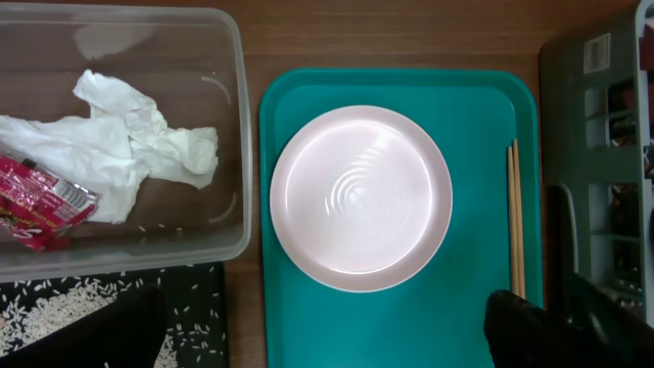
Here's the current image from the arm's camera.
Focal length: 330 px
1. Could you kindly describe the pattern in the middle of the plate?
The middle of the plate has a pattern of concentric, swirl-like rings.
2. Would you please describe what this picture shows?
Seen from above, a teal tray holds a pale round plate and a pair of chopsticks, with a clear bin of crumpled white tissue and a red wrapper to the left, scattered white grains on a black surface below the bin, and a grey-green crate to the right.
3. Tell me the along-axis distance from the gripper's tips to the white plate at pixel (360, 197).
Close to 0.236 m.
4. how far left-right is the crumpled napkin at pixel (113, 144) relative to the hand
Close to 0.193 m left.
5. Should the end effector go left or right so it's aligned with the white plate at pixel (360, 197)?
Confirmed: right.
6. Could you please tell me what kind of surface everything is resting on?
Everything is resting on a brown surface that looks like wood.
7. What's the fingertip-to-target distance if the target is the red-and-white wrapper at pixel (41, 205)?
My estimate: 0.316 m.
